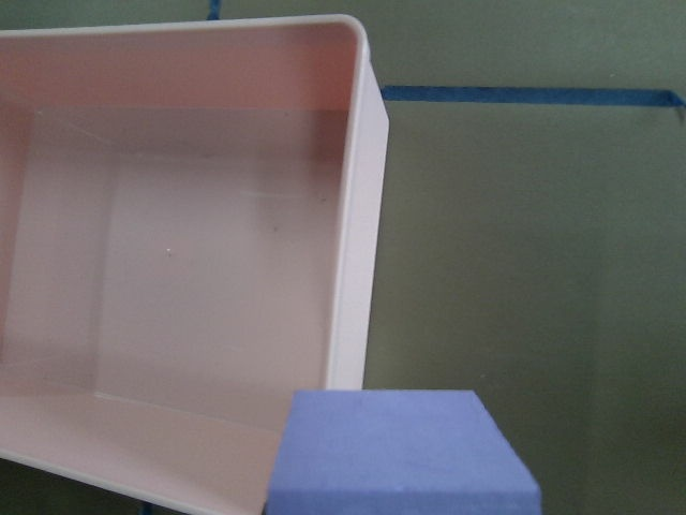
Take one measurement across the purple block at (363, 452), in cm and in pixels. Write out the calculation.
True size ~ 4.4 cm
Edges: (279, 452), (513, 452)
Size in the image = 513 - 279 = 234 px
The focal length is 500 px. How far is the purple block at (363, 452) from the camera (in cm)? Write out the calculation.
Distance = focal length * true size / size in the image = 500 * 4.4 / 234 = 9.4 cm
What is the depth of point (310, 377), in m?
0.329
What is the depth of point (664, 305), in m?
0.278
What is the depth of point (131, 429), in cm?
32.0
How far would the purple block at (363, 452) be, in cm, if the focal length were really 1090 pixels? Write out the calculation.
Distance = focal length * true size / size in the image = 1090 * 4.4 / 234 = 20.5 cm
